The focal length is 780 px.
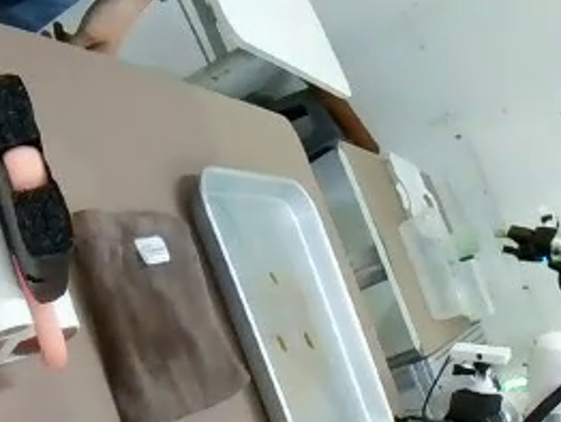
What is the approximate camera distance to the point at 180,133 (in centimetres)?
79.7

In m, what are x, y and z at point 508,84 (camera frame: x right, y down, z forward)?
(1.085, -0.604, 3.562)

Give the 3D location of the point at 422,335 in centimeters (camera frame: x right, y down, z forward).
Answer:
(38.4, 32.4, 203.7)

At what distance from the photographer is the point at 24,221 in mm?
293

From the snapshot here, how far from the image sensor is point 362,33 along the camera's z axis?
3.826 m

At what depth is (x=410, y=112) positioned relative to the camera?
12.312ft

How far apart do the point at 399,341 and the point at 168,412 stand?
1.663 m

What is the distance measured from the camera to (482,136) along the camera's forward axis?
142.60 inches

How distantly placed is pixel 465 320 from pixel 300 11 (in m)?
1.214

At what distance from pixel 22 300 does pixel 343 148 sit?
5.948ft

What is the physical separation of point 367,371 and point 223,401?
336 mm

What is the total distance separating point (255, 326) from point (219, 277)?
5.7cm

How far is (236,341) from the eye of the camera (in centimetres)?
70.3

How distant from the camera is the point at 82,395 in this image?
1.592ft

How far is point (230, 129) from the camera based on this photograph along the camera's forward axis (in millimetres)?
925

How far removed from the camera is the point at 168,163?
74.2cm

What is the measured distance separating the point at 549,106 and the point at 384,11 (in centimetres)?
91.9

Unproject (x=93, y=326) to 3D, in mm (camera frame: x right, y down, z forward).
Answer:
(-130, 80, 528)
